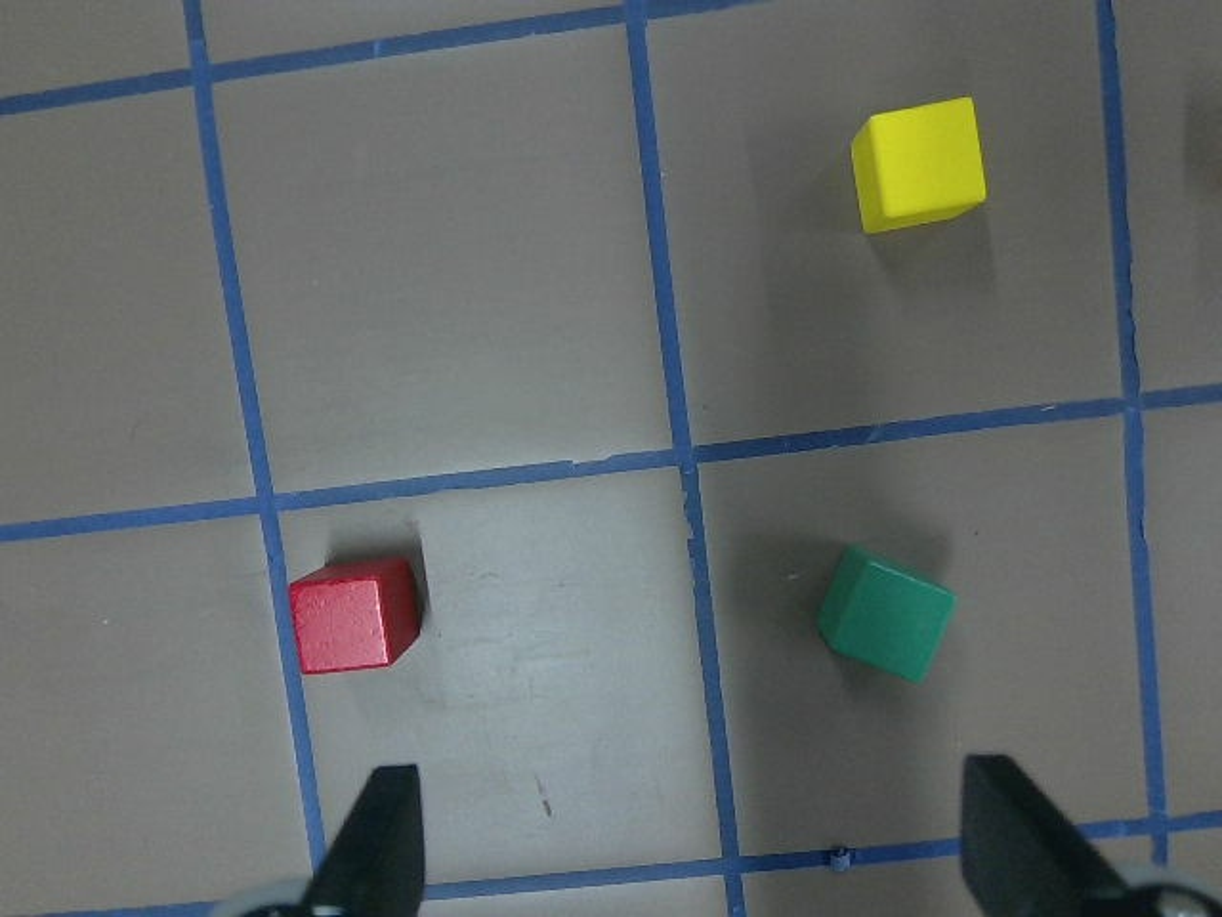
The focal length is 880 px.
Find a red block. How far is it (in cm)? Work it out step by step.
Pixel: (354, 610)
Opposite edges: (295, 623), (416, 608)
Span in the image = sqrt((416 - 295)^2 + (623 - 608)^2) = 122 px
Physical span ≈ 6.5 cm
Distance = focal length * physical span / span in the image = 880 * 6.5 / 122 = 46.9 cm
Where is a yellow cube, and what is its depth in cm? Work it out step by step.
Pixel: (919, 167)
Opposite edges: (855, 176), (979, 154)
Span in the image = sqrt((979 - 855)^2 + (176 - 154)^2) = 126 px
Physical span ≈ 6.0 cm
Distance = focal length * physical span / span in the image = 880 * 6.0 / 126 = 41.9 cm
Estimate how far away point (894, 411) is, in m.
0.48
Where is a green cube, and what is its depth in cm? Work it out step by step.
Pixel: (884, 616)
Opposite edges: (829, 591), (940, 639)
Span in the image = sqrt((940 - 829)^2 + (639 - 591)^2) = 121 px
Physical span ≈ 6.0 cm
Distance = focal length * physical span / span in the image = 880 * 6.0 / 121 = 43.6 cm
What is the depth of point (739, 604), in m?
0.49
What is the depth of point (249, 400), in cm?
49.8
